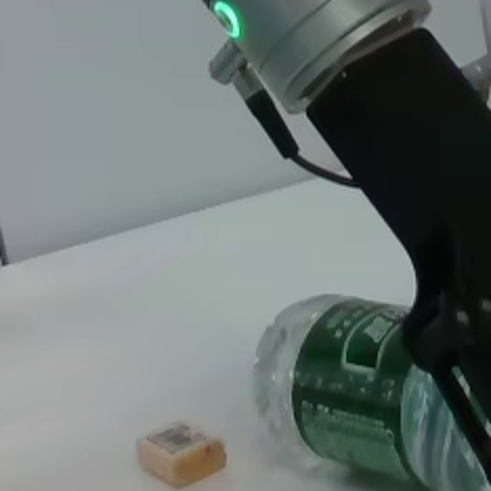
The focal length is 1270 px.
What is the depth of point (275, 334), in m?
0.476
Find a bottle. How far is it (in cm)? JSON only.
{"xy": [338, 389], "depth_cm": 43.8}
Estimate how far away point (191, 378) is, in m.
0.590
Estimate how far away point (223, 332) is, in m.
0.647
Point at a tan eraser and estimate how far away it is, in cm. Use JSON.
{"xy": [179, 454], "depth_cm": 48.1}
